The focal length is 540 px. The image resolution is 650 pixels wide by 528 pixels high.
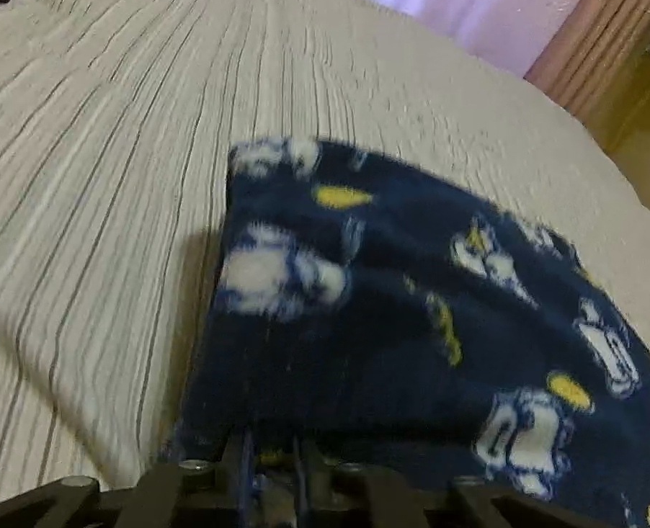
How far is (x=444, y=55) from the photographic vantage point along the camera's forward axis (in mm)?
1178

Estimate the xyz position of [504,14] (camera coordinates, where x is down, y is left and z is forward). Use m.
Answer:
(-0.978, -0.710, 1.879)

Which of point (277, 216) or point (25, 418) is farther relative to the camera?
point (277, 216)

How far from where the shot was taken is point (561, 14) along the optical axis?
187.3 cm

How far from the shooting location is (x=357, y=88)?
26.18 inches

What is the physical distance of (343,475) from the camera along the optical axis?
0.329 ft

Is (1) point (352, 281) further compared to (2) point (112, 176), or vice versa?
(2) point (112, 176)

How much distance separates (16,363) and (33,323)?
0.069ft

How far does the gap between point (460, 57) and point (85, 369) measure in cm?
130.4

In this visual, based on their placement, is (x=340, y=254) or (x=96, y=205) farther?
(x=96, y=205)

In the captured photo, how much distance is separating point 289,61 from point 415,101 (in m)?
0.22

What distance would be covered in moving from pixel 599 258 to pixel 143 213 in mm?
635

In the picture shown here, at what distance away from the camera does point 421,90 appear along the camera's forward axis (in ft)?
2.72

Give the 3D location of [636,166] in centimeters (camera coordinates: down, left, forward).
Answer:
(-47.4, -143.6, 217.3)

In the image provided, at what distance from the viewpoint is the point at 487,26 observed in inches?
75.22

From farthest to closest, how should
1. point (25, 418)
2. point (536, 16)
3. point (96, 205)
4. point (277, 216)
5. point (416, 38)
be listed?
point (536, 16), point (416, 38), point (96, 205), point (277, 216), point (25, 418)

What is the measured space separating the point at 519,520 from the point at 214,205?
0.27 m

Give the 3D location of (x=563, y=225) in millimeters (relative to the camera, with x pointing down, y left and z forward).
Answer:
(-60, -333, 705)

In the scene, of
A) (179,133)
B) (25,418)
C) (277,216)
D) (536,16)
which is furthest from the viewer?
(536,16)

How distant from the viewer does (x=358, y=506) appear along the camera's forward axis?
0.09 metres

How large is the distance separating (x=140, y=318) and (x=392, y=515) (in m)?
0.17

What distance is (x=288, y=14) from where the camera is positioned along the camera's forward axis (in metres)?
0.80

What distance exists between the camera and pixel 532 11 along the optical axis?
1869mm
